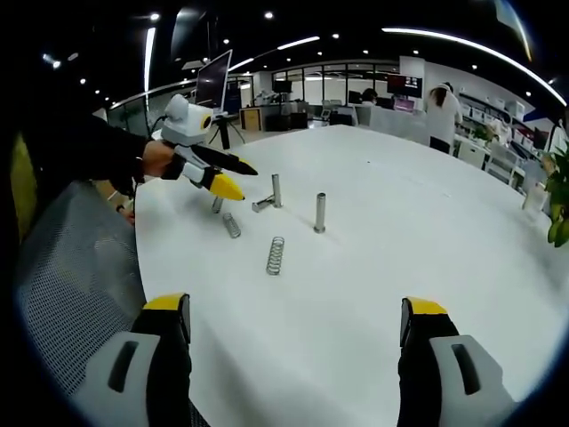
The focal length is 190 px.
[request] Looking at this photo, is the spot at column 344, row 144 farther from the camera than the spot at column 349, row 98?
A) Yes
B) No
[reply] B)
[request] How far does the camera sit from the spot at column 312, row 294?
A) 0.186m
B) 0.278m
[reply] A)
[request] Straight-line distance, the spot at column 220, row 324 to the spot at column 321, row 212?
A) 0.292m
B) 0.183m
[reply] B)
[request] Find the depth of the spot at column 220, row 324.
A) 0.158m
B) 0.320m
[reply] A)
